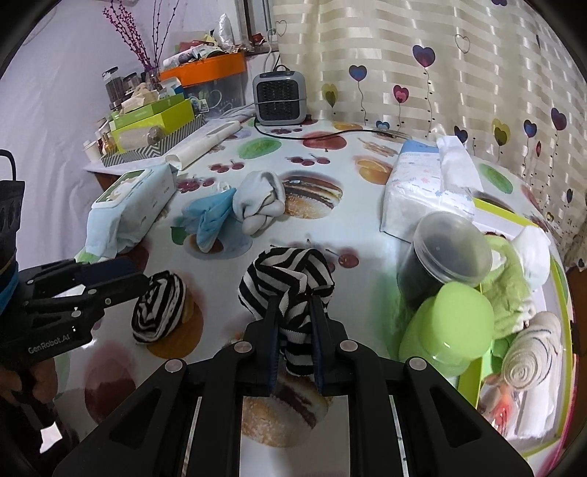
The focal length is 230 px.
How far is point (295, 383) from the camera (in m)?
0.14
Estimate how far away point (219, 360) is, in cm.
6.9
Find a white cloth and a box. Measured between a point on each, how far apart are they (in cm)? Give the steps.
White cloth: pixel (259, 197), depth ≈ 21.6 cm
Box: pixel (166, 103), depth ≈ 47.5 cm
Offset in the image plane ≈ 48.7 cm
Depth offset = 47.5 - 21.6 = 25.9 cm
Distance = √(offset in the image plane² + depth offset²) = √(48.7² + 25.9²) = 55.2 cm
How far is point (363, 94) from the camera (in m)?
0.47
